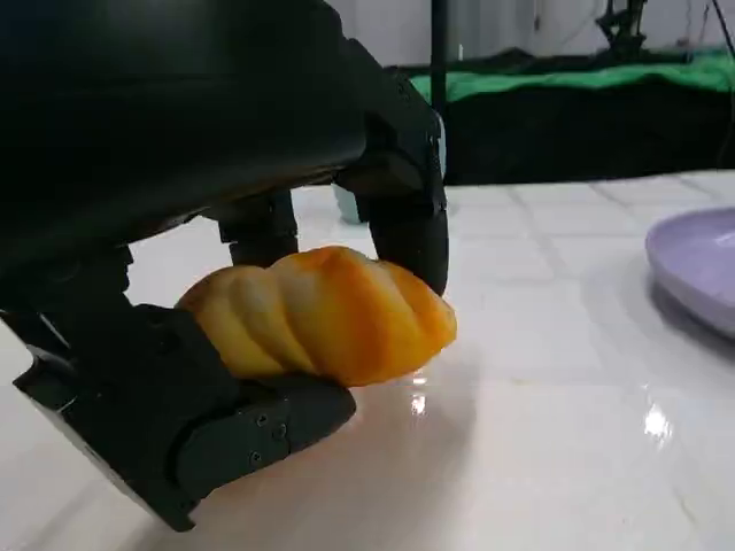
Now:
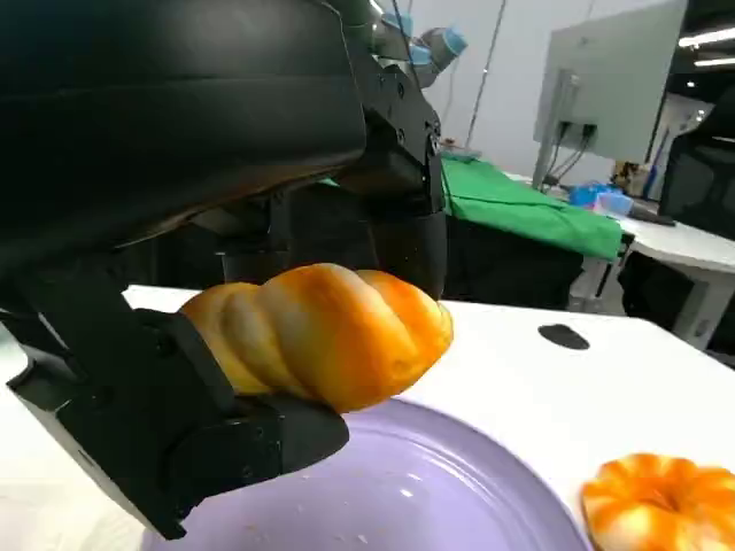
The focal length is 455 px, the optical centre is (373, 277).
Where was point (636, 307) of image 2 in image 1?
out of view
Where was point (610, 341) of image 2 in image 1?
out of view
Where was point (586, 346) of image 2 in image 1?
out of view
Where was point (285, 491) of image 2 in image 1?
out of view
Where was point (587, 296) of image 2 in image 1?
out of view
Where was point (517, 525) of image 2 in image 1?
out of view
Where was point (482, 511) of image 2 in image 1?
out of view
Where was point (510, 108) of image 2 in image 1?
out of view
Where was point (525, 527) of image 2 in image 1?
out of view
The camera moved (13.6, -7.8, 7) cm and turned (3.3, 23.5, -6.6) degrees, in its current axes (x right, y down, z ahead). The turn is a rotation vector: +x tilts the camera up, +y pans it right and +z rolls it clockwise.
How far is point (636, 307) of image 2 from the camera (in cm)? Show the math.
Match in image 1: out of view, so can't triangulate
Depth ≈ 144.8 cm
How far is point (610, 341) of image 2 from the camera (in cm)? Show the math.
Match in image 1: out of view, so can't triangulate
Depth ≈ 55.7 cm
